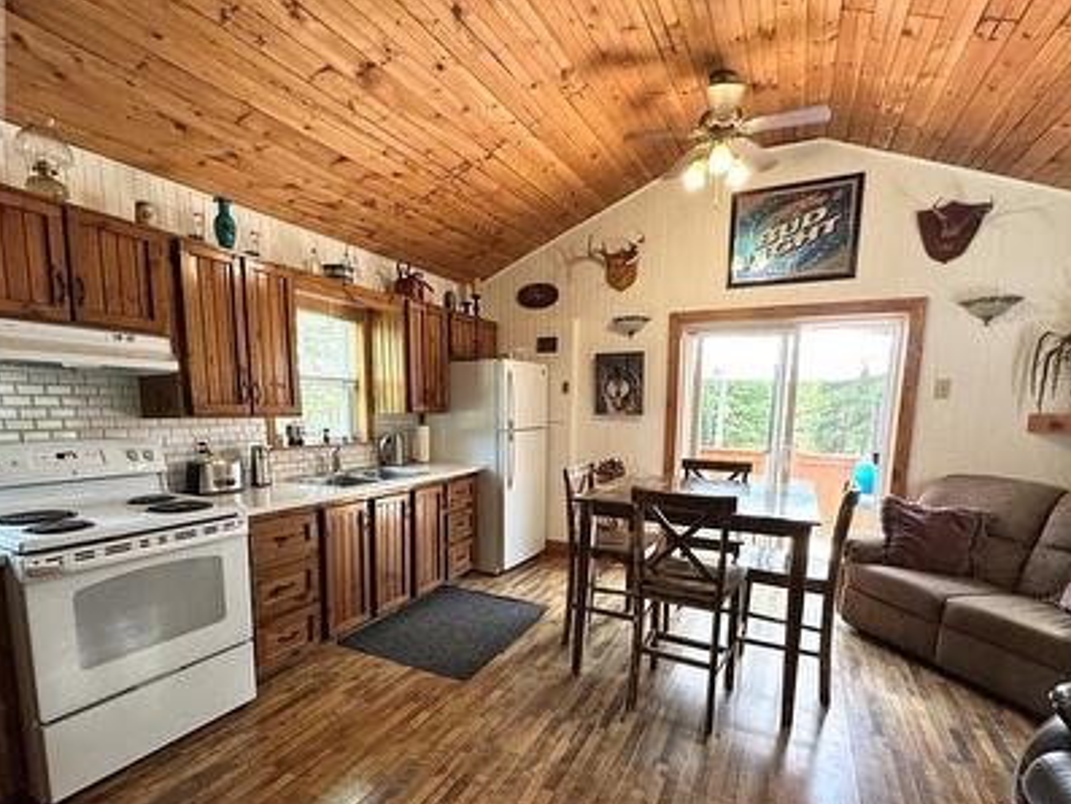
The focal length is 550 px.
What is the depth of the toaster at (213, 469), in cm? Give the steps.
Endpoints: (184, 469), (244, 469)
True span ≈ 31.7 cm
Span in the image = 244 − 184 = 60 px
Depth = focal length × true span / span in the image = 550 × 31.7 / 60 = 290.6 cm
